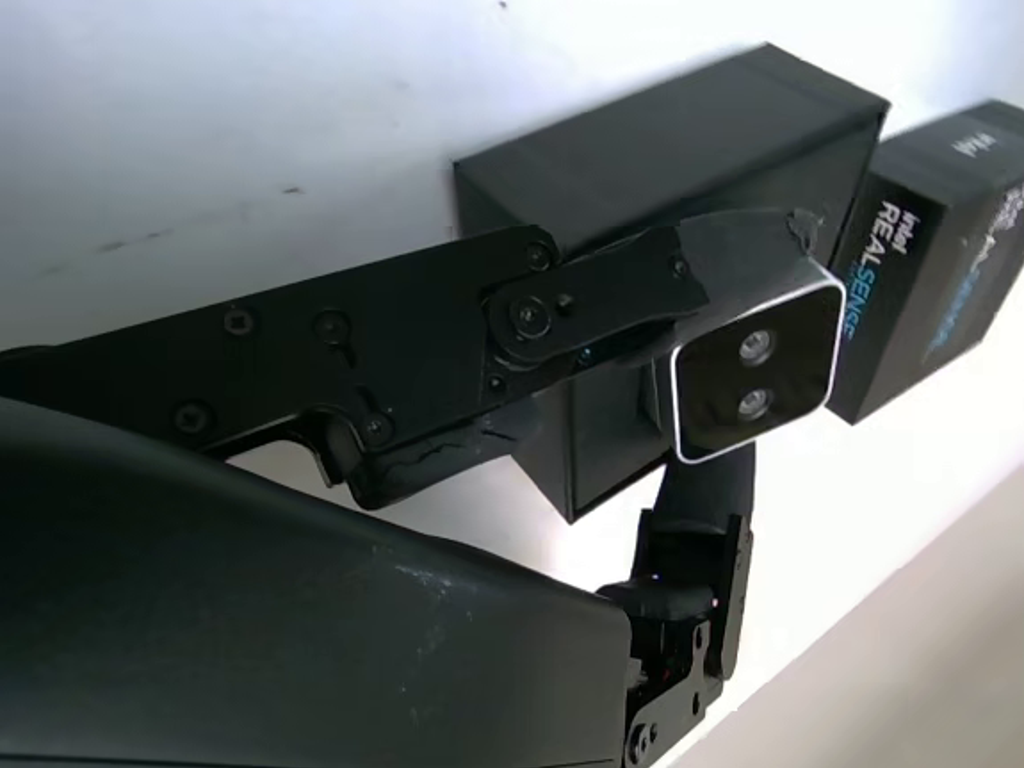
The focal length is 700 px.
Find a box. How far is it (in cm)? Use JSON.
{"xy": [960, 195], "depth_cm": 20.3}
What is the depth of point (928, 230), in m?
0.205
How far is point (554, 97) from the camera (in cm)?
14.2
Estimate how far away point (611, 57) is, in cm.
14.5
